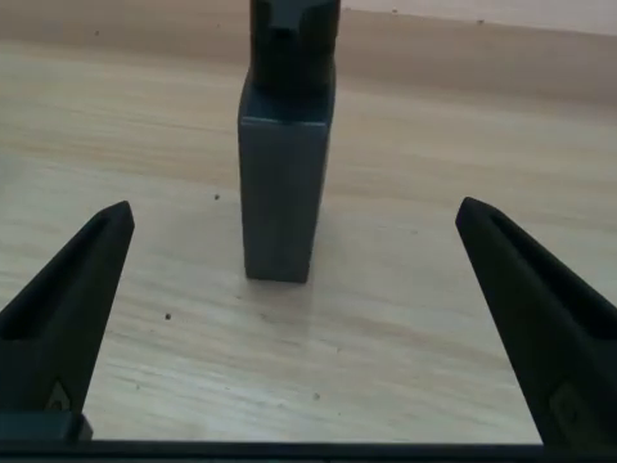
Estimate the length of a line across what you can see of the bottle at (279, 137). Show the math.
True span ≈ 3.3 cm
Edges: (238, 134), (328, 142)
Span in the image = sqrt((328 - 238)^2 + (142 - 134)^2) = 90 px
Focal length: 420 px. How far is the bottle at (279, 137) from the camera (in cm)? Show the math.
Depth = focal length * true span / span in the image = 420 * 3.3 / 90 = 15.4 cm
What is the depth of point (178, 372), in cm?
19.4
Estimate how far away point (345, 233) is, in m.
0.256
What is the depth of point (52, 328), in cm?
7.7
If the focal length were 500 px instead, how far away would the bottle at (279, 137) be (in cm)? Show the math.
Depth = focal length * true span / span in the image = 500 * 3.3 / 90 = 18.3 cm
